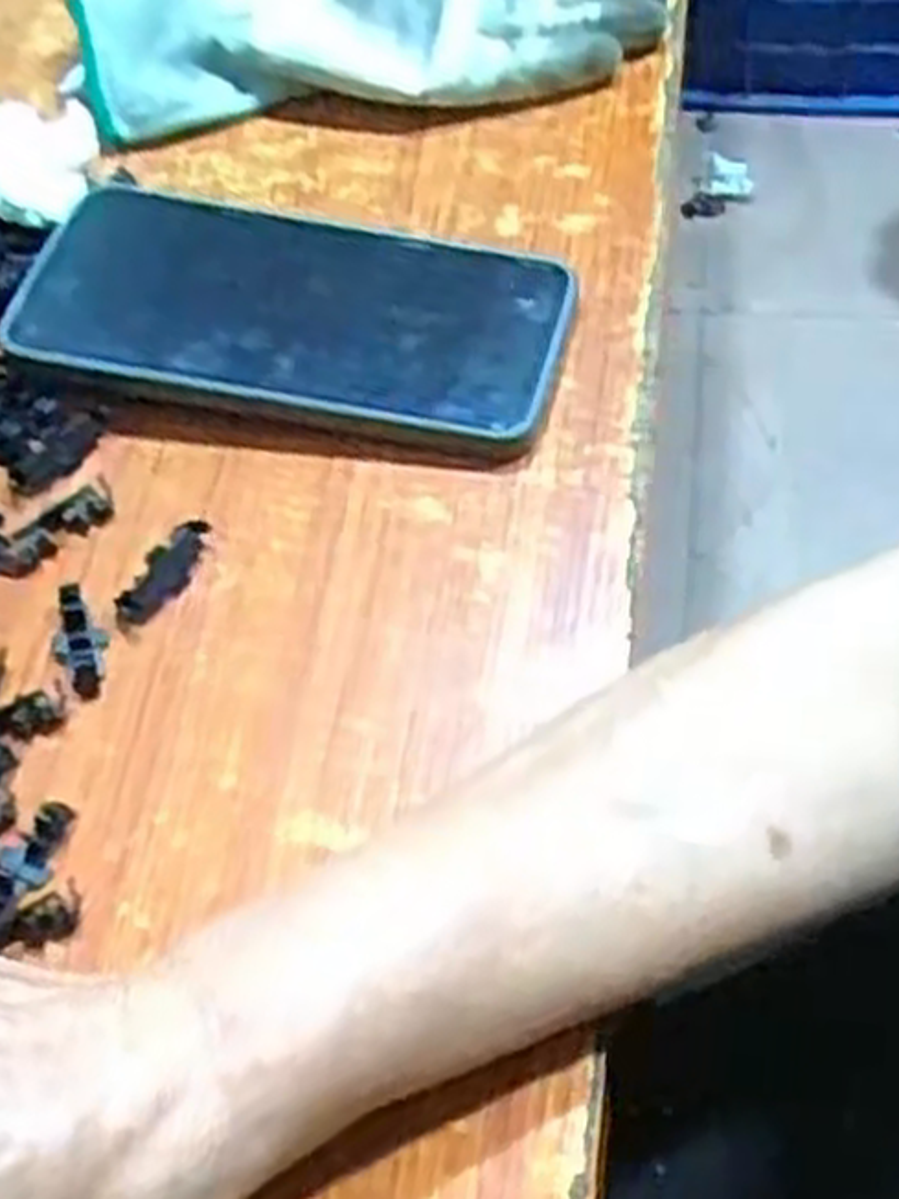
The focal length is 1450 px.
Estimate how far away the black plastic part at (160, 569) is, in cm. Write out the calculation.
Opposite edges: (207, 522), (120, 626)
True size across the view: about 3.8 cm
Size in pixels = sqrt((207 - 120)^2 + (626 - 522)^2) = 136 px
Depth = focal length * true size / size in pixels = 1450 * 3.8 / 136 = 40.5 cm
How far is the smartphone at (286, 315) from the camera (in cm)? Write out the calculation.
Opposite edges: (26, 271), (560, 364)
True size across the view: about 16.7 cm
Size in pixels = sqrt((560 - 26)^2 + (364 - 271)^2) = 542 px
Depth = focal length * true size / size in pixels = 1450 * 16.7 / 542 = 44.7 cm
